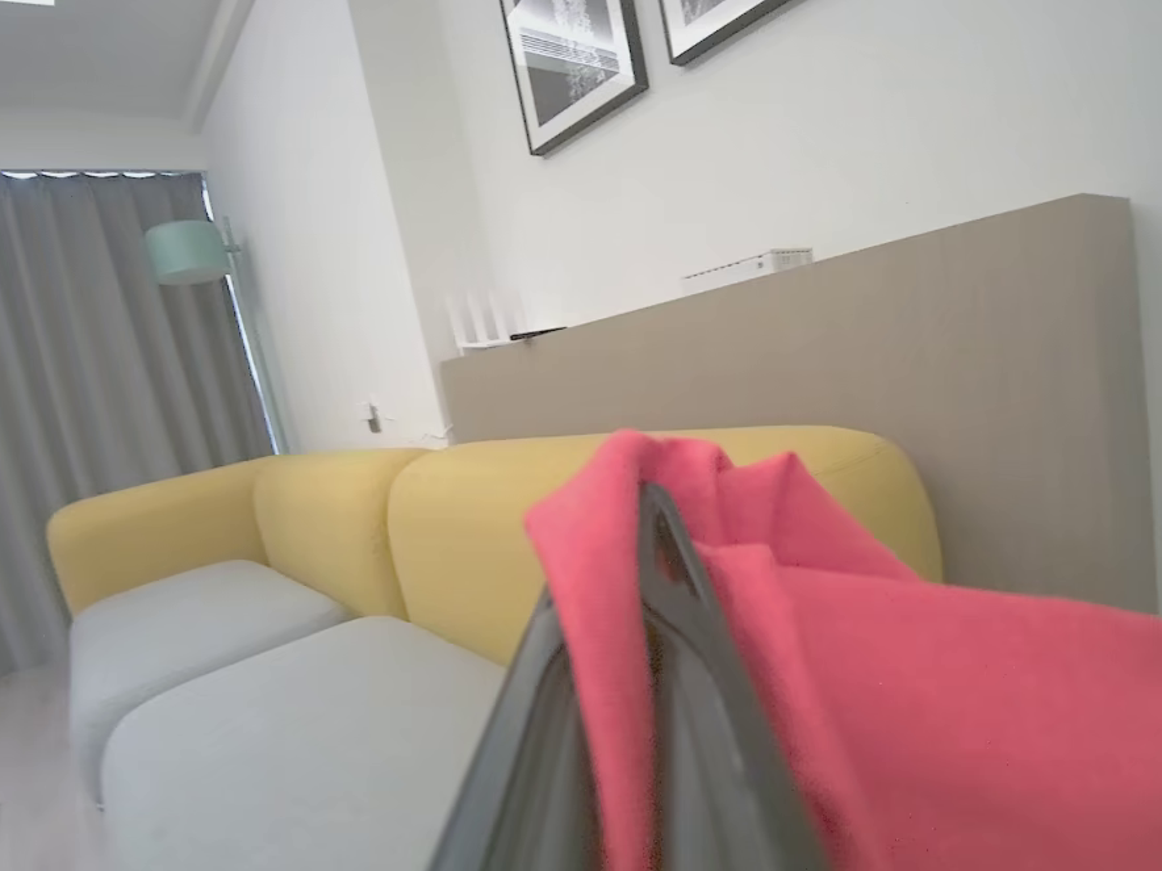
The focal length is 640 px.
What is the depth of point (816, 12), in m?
1.091
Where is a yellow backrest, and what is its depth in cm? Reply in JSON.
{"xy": [467, 490], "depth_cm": 120.3}
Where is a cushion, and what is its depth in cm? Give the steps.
Position in the image: (204, 618)
Edges: (70, 720), (274, 572)
Span in pixels = √((274 - 70)² + (720 - 572)²) = 252 px
True span ≈ 65.0 cm
Depth = focal length × true span / span in pixels = 640 × 65.0 / 252 = 165.1 cm
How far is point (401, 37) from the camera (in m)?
1.751
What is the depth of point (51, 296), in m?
2.683
